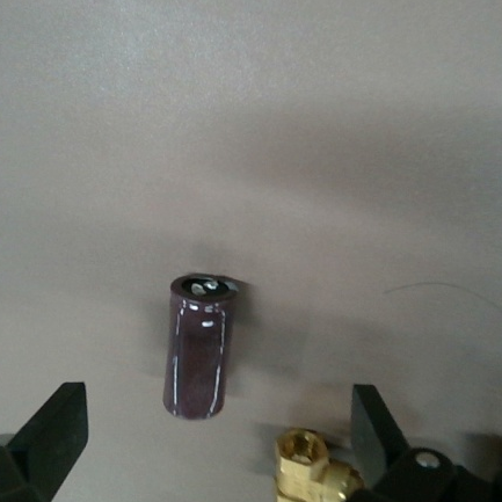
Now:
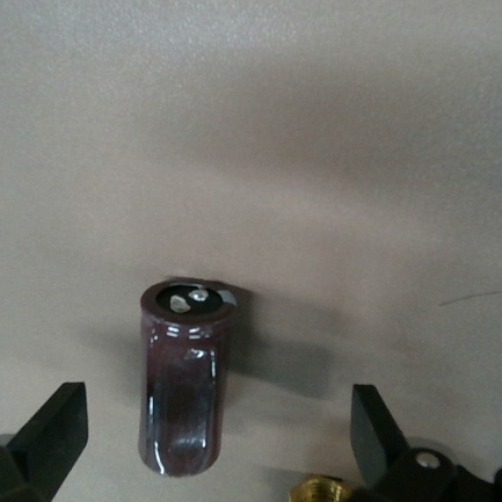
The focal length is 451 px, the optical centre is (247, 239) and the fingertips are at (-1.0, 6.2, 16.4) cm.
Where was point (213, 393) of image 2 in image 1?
[220, 356]
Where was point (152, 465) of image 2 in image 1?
[174, 410]
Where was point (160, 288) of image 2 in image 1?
[184, 279]
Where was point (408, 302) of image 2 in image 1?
[361, 290]
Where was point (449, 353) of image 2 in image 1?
[391, 329]
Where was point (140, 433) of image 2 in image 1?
[165, 384]
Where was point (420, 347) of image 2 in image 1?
[371, 324]
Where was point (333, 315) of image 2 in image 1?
[308, 300]
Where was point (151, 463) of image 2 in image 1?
[173, 408]
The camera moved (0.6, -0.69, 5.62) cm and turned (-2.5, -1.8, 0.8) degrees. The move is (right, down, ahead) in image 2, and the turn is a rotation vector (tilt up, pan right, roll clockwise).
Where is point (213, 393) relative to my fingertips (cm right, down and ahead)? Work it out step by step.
Match in image 1: (220, 356)
Lens distortion: small
Without the rotation = (220, 356) rotated by (2.5, 1.8, -0.8) degrees = (236, 335)
Parallax in y = 335 - 393 = -58 px
Pixels from centre = 335 - 239 = 96 px
Depth = (focal length × move down - pixels from centre × move ahead) / parallax = (451 × (-0.69) - 96 × 5.62) / (-58) = (-311.19 - 539.52) / (-58) = -850.71 / (-58) = 14.7 cm
Right of the camera = (x - centre x) × depth / focal length = (213 - 247) × 14.7 / 451 = -1.1 cm
Down from the camera = (y - centre y) × depth / focal length = (393 - 239) × 14.7 / 451 = 5.0 cm
Offset = (right, down, depth) - fingertips = (-1.1, 5.0, 14.7) - (-1.0, 6.2, 16.4) = (-0.1, -1.2, -1.7) cm
Is that point where the fingertips would close? maybe
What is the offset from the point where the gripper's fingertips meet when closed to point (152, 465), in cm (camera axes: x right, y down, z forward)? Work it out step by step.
Match in image 1: (174, 410)
Lens distortion: small
Without the rotation = (174, 410) rotated by (2.5, 1.8, -0.8) degrees = (192, 388)
Parallax in y = 388 - 465 = -77 px
Pixels from centre = 388 - 239 = 149 px
Depth = (focal length × move down - pixels from centre × move ahead) / parallax = (451 × (-0.69) - 149 × 5.62) / (-77) = (-311.19 - 837.38) / (-77) = -1148.57 / (-77) = 14.9 cm
Right of the camera = (x - centre x) × depth / focal length = (152 - 247) × 14.9 / 451 = -3.1 cm
Down from the camera = (y - centre y) × depth / focal length = (465 - 239) × 14.9 / 451 = 7.5 cm
Offset = (right, down, depth) - fingertips = (-3.1, 7.5, 14.9) - (-1.0, 6.2, 16.4) = (-2.1, 1.3, -1.5) cm
Is that point where the fingertips would close? maybe
